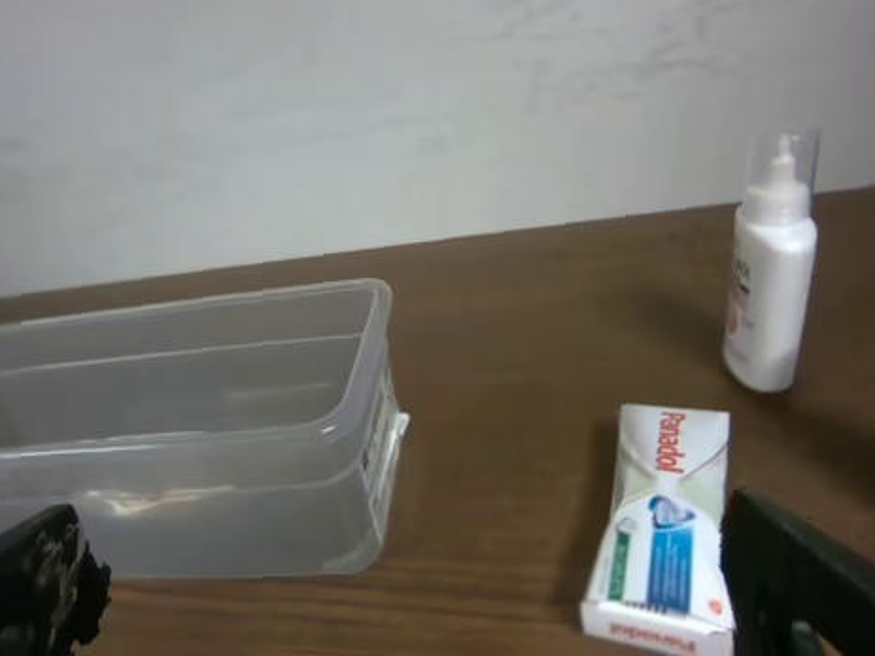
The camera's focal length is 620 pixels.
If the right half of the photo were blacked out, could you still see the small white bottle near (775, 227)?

no

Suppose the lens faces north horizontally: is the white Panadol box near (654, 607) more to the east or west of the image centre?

east

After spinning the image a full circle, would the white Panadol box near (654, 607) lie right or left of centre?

right

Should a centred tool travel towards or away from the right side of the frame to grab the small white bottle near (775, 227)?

towards

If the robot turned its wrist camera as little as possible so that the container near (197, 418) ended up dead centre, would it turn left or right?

left

